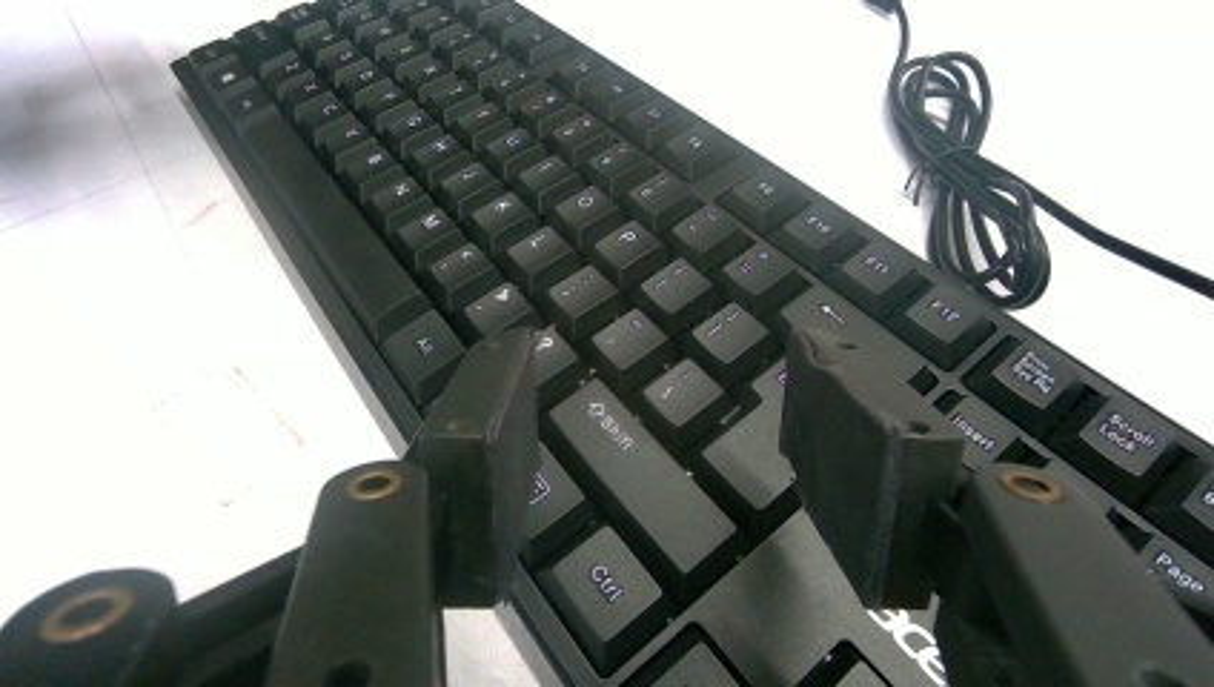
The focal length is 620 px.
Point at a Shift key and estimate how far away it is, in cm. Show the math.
Location: (685, 536)
Edge pixels: (560, 404), (716, 575)
Size in pixels = √((716 − 560)² + (575 − 404)²) = 231 px
Real size ≈ 4.8 cm
Distance = focal length × real size / size in pixels = 620 × 4.8 / 231 = 12.9 cm
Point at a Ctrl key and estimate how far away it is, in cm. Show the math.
Location: (599, 588)
Edge pixels: (573, 552), (640, 645)
Size in pixels = √((640 − 573)² + (645 − 552)²) = 115 px
Real size ≈ 2.1 cm
Distance = focal length × real size / size in pixels = 620 × 2.1 / 115 = 11.3 cm
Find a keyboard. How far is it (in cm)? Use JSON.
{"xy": [493, 193], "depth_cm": 18.3}
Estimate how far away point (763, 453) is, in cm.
12.8
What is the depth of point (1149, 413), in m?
0.127
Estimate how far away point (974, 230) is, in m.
0.182
